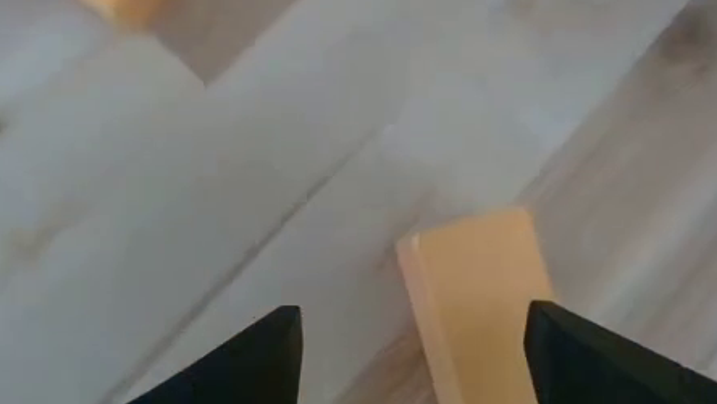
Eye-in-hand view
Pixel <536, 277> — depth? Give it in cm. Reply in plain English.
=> The depth is 12.6cm.
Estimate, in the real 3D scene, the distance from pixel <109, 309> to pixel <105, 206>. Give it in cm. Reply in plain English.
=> Around 2.8cm, point to point.
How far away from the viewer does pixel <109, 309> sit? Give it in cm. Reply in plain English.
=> Depth: 14.0cm.
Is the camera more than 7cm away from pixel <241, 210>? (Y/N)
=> Y
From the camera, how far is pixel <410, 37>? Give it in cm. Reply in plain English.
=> Somewhere near 16.1cm.
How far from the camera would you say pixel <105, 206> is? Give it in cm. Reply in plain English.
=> Around 14.5cm.
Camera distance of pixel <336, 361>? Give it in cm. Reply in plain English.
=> 14.3cm or so.
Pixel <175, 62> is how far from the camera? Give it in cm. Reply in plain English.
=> It's roughly 15.3cm from the lens.
